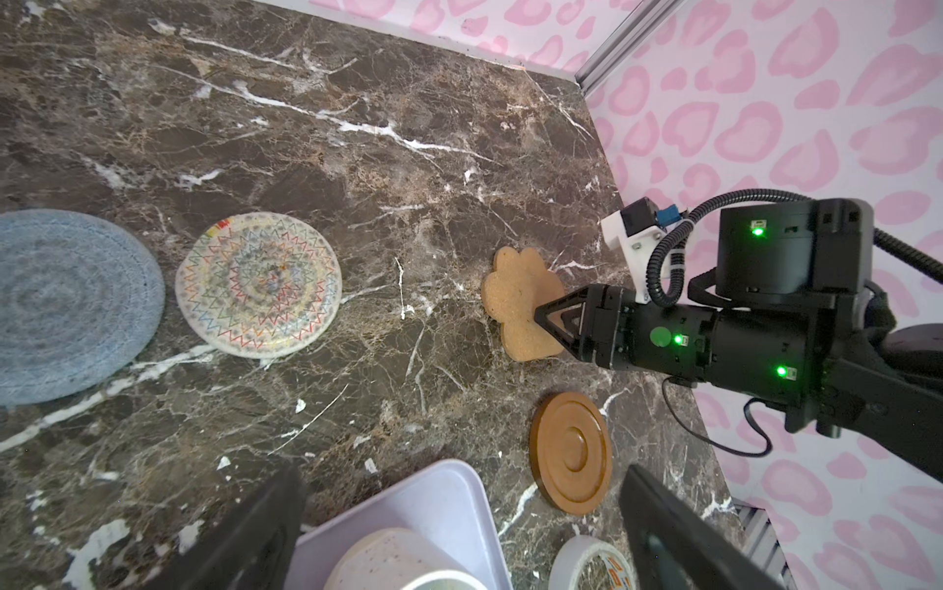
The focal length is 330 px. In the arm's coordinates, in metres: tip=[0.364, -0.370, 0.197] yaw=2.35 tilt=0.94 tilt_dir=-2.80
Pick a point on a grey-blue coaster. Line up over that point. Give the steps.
Grey-blue coaster: pixel (80, 275)
Spot straight below the gripper: (331, 451)
Offset right in the picture ~ -0.157 m
Offset up in the picture ~ 0.096 m
Picture right, in the arm's axes = (cos(yaw), sin(yaw)) = (cos(2.35), sin(2.35)) = (-0.703, 0.711)
Picture up, in the arm's axes = (-sin(yaw), cos(yaw)) = (-0.711, -0.703)
Move = offset right * picture right + offset up * picture up = -0.157 * (-0.703, 0.711) + 0.096 * (-0.711, -0.703) = (0.042, -0.179) m
Goal = tip + move = (0.364, -0.370) + (0.042, -0.179) = (0.406, -0.549) m
Distance to move = sqrt(0.042**2 + (-0.179)**2) = 0.184 m
Lined up before moving (within 0.02 m)? 0.184 >= 0.02, so no
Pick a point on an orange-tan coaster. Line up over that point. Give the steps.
Orange-tan coaster: pixel (522, 285)
Spot straight below the gripper: (331, 451)
Offset right in the picture ~ 0.183 m
Offset up in the picture ~ 0.151 m
Picture right, in the arm's axes = (cos(yaw), sin(yaw)) = (cos(2.35), sin(2.35)) = (-0.703, 0.711)
Picture up, in the arm's axes = (-sin(yaw), cos(yaw)) = (-0.711, -0.703)
Move = offset right * picture right + offset up * picture up = 0.183 * (-0.703, 0.711) + 0.151 * (-0.711, -0.703) = (-0.236, 0.024) m
Goal = tip + move = (0.364, -0.370) + (-0.236, 0.024) = (0.128, -0.346) m
Distance to move = sqrt((-0.236)**2 + 0.024**2) = 0.237 m
Lined up before moving (within 0.02 m)? 0.237 >= 0.02, so no
